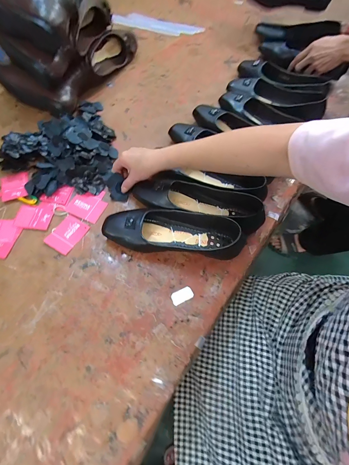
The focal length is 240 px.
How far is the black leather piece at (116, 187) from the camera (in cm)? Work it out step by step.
Edge pixels: (112, 172), (120, 202)
True size parallel to the image plane ≈ 6.6 cm
Size in pixels = √((120 - 112)² + (202 - 172)²) = 31 px
Depth = focal length · true size / size in pixels = 240 · 6.6 / 31 = 51.1 cm
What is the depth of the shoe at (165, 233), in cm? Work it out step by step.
Edge pixels: (102, 226), (246, 239)
True size parallel to the image plane ≈ 27.6 cm
Size in pixels = √((246 - 102)² + (239 - 226)²) = 145 px
Depth = focal length · true size / size in pixels = 240 · 27.6 / 145 = 45.7 cm
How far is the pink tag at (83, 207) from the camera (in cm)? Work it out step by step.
Edge pixels: (64, 207), (106, 207)
True size parallel to the image plane ≈ 8.9 cm
Size in pixels = 106 - 64 = 42 px
Depth = focal length · true size / size in pixels = 240 · 8.9 / 42 = 50.9 cm
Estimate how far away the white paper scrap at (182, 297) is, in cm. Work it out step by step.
Edge pixels: (171, 301), (192, 291)
True size parallel to the image plane ≈ 4.2 cm
Size in pixels = √((192 - 171)² + (301 - 291)²) = 23 px
Depth = focal length · true size / size in pixels = 240 · 4.2 / 23 = 43.8 cm
